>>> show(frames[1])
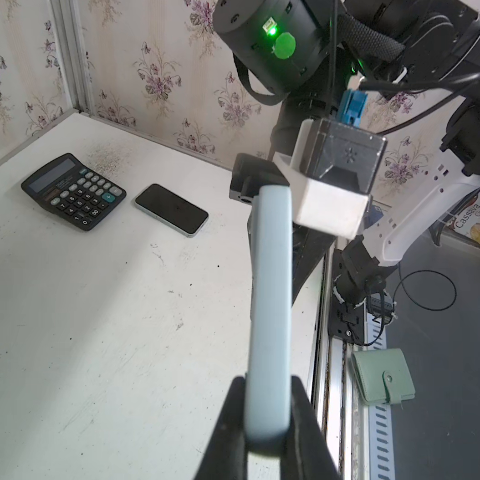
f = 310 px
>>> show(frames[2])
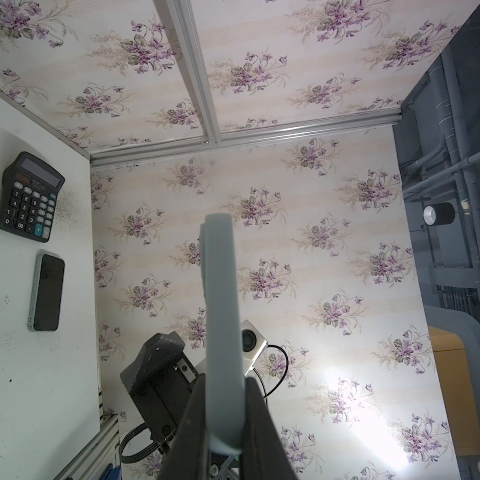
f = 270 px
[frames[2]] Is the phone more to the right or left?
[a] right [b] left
b

